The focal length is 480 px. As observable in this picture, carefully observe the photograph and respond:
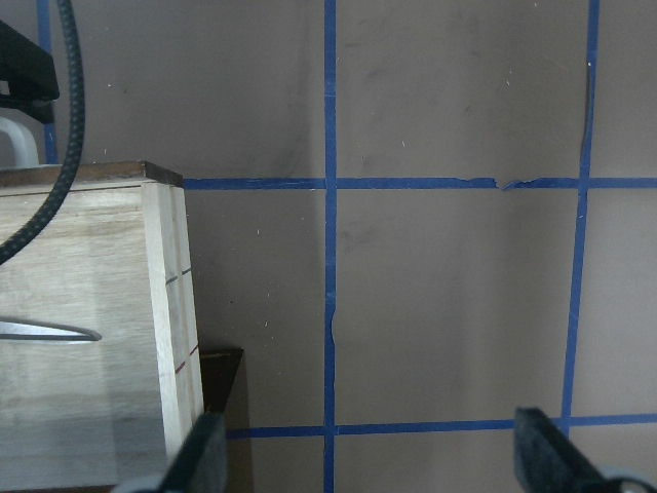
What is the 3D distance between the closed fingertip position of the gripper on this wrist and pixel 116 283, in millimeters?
221

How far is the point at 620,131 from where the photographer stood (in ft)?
1.46

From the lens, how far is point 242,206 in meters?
0.43

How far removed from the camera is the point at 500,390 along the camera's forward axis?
47.2 cm

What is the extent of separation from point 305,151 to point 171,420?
25.2 cm

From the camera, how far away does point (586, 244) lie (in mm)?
457

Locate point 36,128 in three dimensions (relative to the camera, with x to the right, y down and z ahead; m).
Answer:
(-0.254, -0.103, 0.411)

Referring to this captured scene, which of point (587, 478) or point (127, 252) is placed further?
point (127, 252)

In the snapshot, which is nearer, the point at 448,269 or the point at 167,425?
the point at 167,425

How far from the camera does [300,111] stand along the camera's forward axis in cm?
42.3

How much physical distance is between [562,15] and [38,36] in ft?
1.50

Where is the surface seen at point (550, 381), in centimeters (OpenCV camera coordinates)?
(22.0, 13.3, 47.4)

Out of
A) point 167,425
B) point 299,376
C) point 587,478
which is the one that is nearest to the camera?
point 587,478

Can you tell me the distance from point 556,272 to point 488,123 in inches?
6.21

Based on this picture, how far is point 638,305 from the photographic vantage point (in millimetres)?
469

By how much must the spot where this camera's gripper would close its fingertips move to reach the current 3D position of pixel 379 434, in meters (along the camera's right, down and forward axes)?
(0.037, 0.126, 0.310)

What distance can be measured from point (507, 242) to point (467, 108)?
0.429ft

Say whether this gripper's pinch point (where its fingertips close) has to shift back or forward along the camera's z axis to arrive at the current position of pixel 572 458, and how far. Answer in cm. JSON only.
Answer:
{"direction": "back", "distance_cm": 4.6}

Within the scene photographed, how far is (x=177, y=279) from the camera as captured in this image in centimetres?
29.7

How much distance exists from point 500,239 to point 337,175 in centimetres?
16.6

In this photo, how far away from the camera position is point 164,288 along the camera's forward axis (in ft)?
0.90

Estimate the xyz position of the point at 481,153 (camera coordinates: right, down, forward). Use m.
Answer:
(0.140, -0.087, 0.438)

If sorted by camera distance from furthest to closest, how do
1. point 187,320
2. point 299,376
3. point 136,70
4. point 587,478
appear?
point 299,376
point 136,70
point 187,320
point 587,478

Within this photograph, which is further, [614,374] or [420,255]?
[614,374]

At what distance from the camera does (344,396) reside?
0.46 m

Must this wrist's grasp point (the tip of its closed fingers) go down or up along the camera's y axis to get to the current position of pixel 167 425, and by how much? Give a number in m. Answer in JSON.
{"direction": "down", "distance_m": 0.044}

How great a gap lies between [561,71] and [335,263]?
27.0 centimetres
